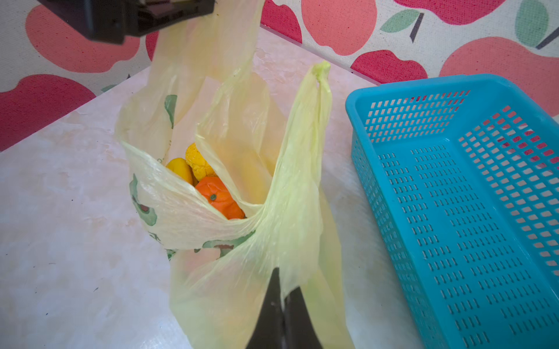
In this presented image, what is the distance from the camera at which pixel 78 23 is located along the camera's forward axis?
8.9 cm

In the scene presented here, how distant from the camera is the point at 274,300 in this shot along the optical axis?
76 millimetres

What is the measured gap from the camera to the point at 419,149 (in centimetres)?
35.7

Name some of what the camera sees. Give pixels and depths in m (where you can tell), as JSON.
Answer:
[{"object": "plastic bag", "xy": [187, 217]}, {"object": "fruit", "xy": [220, 198]}, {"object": "teal basket", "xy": [453, 211], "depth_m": 0.303}]

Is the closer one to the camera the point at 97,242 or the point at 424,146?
the point at 97,242

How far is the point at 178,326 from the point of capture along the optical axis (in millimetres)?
234

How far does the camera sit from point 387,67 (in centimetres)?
44.6

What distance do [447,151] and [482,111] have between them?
74 mm

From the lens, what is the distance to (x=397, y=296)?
0.832 feet

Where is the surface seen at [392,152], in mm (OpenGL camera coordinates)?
(198, 23, -354)

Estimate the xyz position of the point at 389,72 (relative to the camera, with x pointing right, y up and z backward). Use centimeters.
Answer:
(24.6, 20.0, -44.7)

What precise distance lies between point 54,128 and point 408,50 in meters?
0.705

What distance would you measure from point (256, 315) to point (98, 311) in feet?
0.932

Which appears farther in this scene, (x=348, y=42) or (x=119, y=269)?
(x=348, y=42)

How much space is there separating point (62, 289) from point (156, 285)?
0.117 meters

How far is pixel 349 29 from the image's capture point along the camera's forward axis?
44.4 centimetres

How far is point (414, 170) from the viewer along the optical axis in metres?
0.337

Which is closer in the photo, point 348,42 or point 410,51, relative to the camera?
point 410,51
